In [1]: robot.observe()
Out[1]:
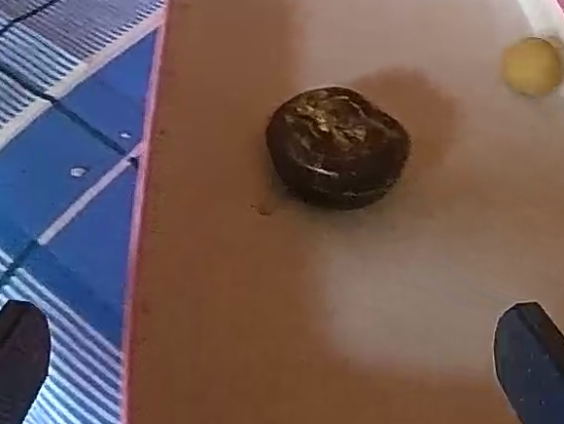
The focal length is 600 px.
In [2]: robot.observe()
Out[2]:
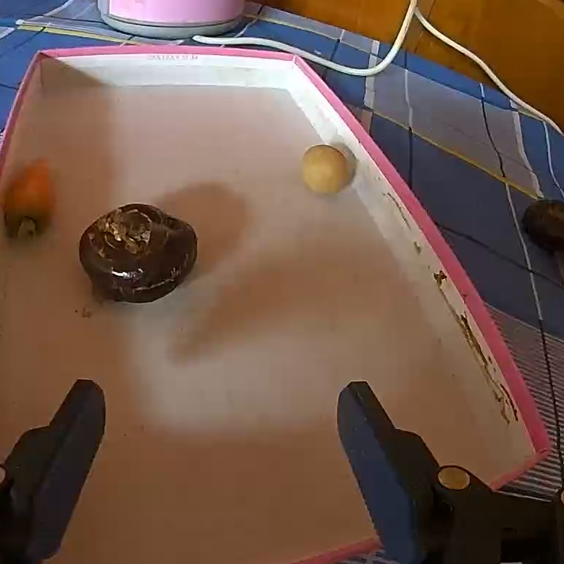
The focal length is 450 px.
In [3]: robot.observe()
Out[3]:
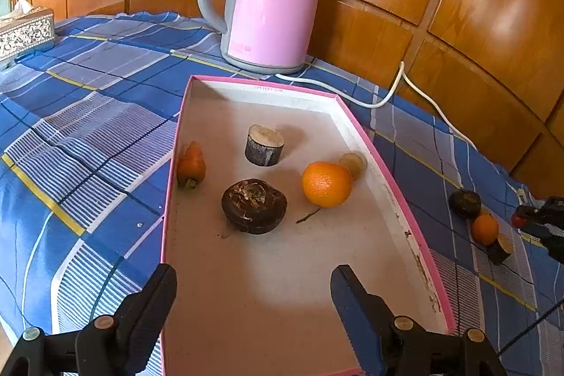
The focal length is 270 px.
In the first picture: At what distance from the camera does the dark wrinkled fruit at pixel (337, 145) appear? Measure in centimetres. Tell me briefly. Measured from the camera, the dark wrinkled fruit at pixel (337, 145) is 18 cm away.
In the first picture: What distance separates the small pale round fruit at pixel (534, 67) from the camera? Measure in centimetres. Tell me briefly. The depth of the small pale round fruit at pixel (534, 67) is 24 cm.
